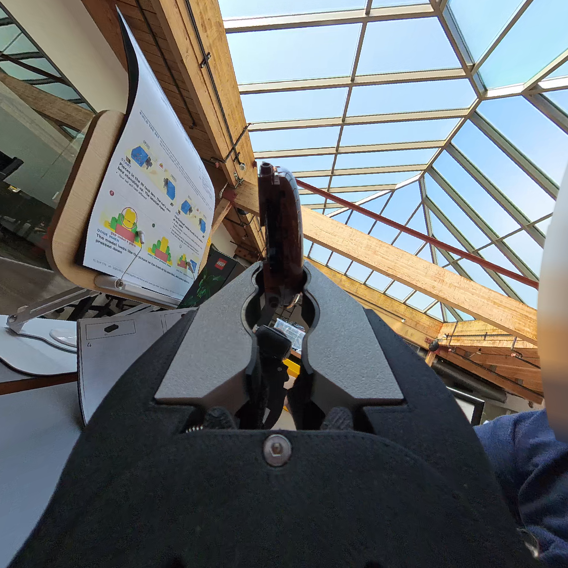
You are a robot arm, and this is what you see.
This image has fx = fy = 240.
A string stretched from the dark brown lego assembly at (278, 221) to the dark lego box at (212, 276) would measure 36.3 centimetres.
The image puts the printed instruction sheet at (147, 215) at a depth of 37.1 centimetres.
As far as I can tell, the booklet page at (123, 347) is 32.1 centimetres from the camera.
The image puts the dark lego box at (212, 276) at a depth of 45.0 centimetres.
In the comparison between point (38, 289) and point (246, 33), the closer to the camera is point (38, 289).
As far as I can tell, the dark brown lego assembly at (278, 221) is 11.2 centimetres from the camera.
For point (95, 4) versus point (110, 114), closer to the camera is point (110, 114).
